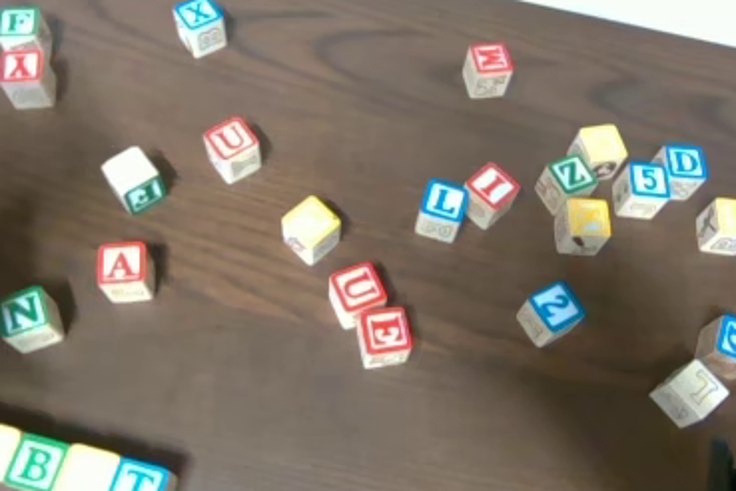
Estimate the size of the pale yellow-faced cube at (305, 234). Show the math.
Actual size ≈ 3.9 cm
Edge pixels: (291, 249), (330, 209)
Size in pixels = √((330 - 291)² + (249 - 209)²) = 56 px
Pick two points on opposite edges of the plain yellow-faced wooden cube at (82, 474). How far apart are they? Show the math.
Actual size ≈ 2.9 cm
Edge pixels: (63, 468), (110, 484)
Size in pixels = √((110 - 63)² + (484 - 468)²) = 50 px
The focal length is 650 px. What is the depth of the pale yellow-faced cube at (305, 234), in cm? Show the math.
Depth = focal length · actual size / size in pixels = 650 · 3.9 / 56 = 45.3 cm
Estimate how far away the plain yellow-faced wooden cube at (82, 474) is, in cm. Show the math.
Depth = focal length · actual size / size in pixels = 650 · 2.9 / 50 = 37.7 cm
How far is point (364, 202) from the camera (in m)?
0.494
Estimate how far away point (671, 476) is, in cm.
42.9
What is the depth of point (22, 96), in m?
0.492
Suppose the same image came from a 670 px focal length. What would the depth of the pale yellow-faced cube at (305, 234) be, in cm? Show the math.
Depth = focal length · actual size / size in pixels = 670 · 3.9 / 56 = 46.7 cm
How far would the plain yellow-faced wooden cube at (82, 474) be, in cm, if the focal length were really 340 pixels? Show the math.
Depth = focal length · actual size / size in pixels = 340 · 2.9 / 50 = 19.7 cm
